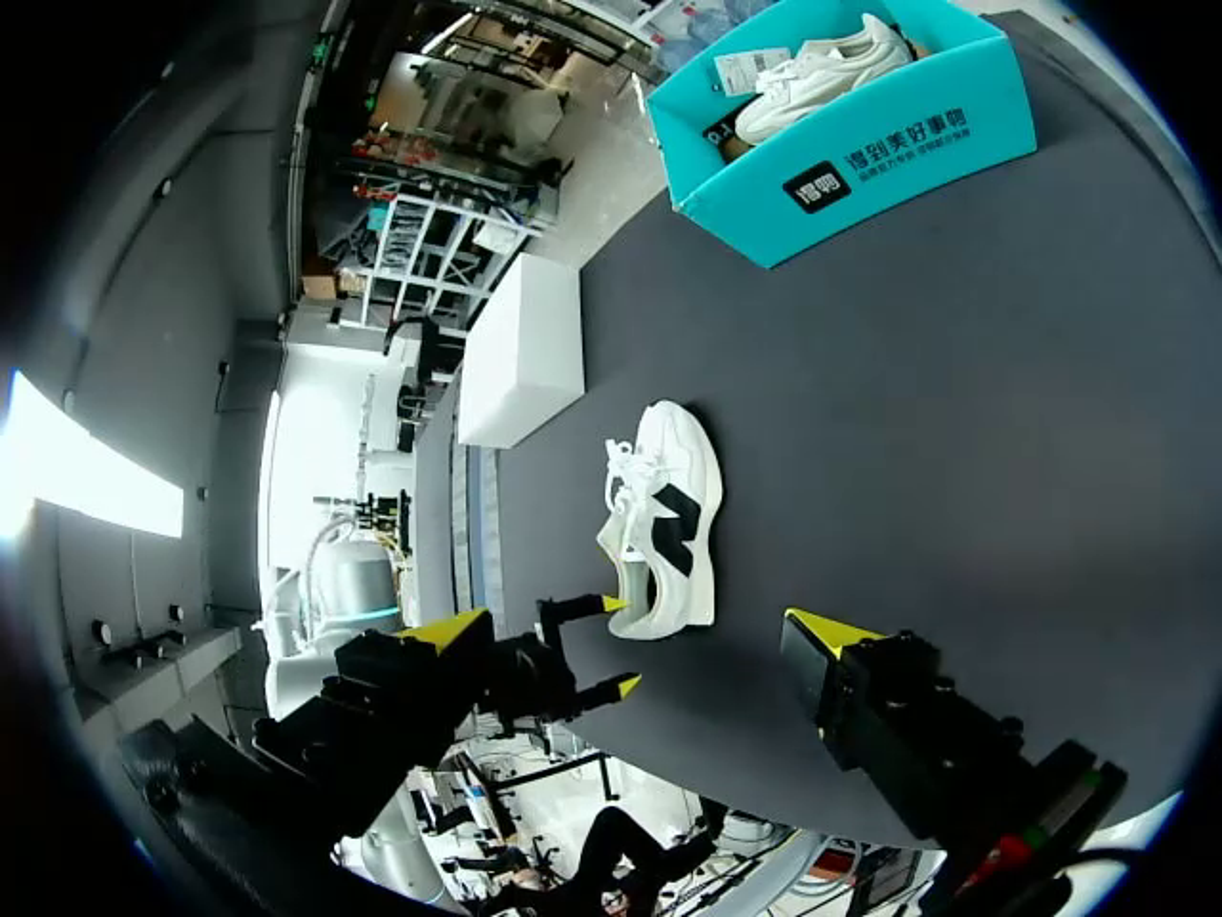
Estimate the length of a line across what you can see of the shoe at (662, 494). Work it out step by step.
Actual size ≈ 28.1 cm
Edges: (652, 638), (669, 402)
Size in the image = √((669 − 652)² + (638 − 402)²) = 237 px
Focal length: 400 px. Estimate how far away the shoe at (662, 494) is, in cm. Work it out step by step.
Depth = focal length × actual size / size in the image = 400 × 28.1 / 237 = 47.4 cm
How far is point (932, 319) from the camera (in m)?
0.279
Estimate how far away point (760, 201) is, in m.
0.316
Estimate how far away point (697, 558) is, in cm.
44.8
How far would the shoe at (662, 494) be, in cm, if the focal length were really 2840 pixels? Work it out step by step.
Depth = focal length × actual size / size in the image = 2840 × 28.1 / 237 = 336.7 cm
